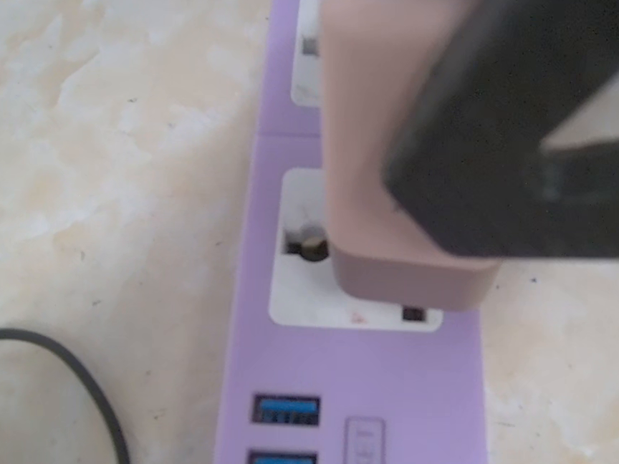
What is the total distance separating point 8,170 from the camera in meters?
0.151

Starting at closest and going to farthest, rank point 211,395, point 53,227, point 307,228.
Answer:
point 307,228 → point 211,395 → point 53,227

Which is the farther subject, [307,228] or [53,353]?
[53,353]

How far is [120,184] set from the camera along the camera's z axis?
14.7 centimetres

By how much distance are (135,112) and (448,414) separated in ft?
0.432

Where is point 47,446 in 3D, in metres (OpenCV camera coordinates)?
(-0.062, 0.048, 0.110)

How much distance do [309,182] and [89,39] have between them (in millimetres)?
123

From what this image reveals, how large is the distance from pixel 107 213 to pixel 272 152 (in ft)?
0.213

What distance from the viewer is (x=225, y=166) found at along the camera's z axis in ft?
0.486

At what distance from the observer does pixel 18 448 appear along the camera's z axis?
111 mm

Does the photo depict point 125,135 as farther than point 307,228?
Yes

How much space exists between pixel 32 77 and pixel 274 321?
0.137 metres

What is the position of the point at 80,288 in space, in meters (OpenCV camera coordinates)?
(-0.062, 0.015, 0.130)

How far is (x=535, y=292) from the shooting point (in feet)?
0.404

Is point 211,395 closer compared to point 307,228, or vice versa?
point 307,228

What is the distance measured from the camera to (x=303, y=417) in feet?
0.253

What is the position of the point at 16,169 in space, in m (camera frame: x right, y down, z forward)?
(-0.090, -0.017, 0.151)

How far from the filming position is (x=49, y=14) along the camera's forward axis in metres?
0.186

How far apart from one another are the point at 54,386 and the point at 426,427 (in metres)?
0.093

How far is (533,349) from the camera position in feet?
0.380

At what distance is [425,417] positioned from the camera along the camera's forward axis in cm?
7.6

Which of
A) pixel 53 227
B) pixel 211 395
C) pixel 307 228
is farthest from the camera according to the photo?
pixel 53 227

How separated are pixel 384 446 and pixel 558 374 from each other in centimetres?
6.2
